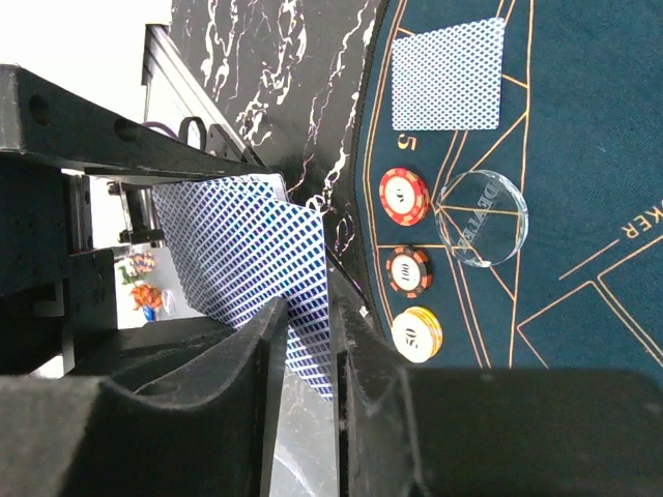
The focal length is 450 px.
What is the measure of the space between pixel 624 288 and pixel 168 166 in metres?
0.23

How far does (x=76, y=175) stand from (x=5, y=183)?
67 millimetres

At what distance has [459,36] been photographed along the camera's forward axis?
0.28 m

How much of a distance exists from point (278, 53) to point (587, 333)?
0.36 m

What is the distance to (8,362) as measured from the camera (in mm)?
145

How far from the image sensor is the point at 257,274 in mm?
161

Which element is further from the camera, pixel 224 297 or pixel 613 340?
pixel 613 340

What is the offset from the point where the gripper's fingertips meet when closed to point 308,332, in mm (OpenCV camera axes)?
(0, 9, 3)

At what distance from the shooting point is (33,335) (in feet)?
0.52

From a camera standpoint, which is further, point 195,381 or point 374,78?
point 374,78

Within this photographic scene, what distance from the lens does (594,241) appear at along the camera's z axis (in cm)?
24.6

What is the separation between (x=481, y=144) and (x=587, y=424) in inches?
11.03

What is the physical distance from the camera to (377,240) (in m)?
0.38

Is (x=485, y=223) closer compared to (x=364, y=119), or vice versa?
(x=485, y=223)

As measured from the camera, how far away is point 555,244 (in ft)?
0.86

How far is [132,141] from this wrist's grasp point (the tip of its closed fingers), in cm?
8.2

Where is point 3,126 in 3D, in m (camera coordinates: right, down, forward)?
(-0.083, -0.031, 0.112)

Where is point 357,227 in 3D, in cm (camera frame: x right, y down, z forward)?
(2.3, -1.8, 39.2)

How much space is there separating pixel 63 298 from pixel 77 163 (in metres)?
0.06

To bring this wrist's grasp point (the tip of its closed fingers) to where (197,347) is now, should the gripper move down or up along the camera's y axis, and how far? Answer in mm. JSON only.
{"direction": "down", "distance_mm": 20}

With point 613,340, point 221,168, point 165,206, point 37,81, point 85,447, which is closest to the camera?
point 85,447

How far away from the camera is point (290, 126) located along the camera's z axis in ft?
1.46

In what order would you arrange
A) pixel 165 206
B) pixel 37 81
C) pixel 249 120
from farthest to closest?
pixel 249 120 → pixel 165 206 → pixel 37 81

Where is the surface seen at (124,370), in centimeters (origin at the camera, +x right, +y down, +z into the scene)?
(-7.0, 4.1, 15.1)

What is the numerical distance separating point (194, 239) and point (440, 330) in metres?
0.22

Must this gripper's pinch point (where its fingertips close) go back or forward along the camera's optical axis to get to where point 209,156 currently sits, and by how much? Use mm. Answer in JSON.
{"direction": "forward", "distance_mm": 30}

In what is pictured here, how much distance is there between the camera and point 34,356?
0.517 feet
